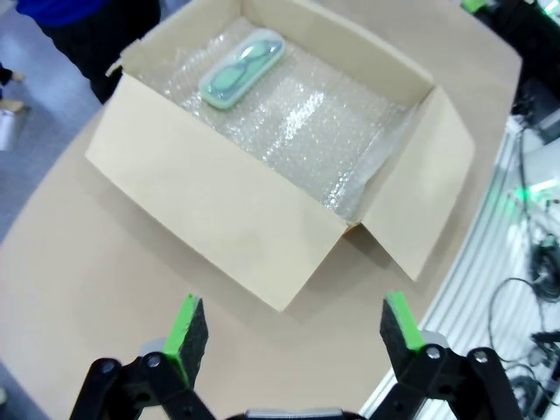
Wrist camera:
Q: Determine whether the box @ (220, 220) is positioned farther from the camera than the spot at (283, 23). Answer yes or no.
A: no
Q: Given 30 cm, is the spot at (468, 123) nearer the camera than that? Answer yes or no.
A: no
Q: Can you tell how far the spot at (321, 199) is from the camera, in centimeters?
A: about 42.8 cm
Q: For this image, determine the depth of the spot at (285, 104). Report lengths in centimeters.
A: about 45.8 cm
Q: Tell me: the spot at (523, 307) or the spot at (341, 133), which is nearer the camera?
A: the spot at (341, 133)
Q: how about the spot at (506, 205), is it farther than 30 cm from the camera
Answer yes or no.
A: yes
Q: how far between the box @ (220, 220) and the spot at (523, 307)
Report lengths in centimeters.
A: about 71.8 cm
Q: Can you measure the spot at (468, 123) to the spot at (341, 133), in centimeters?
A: about 26.2 cm
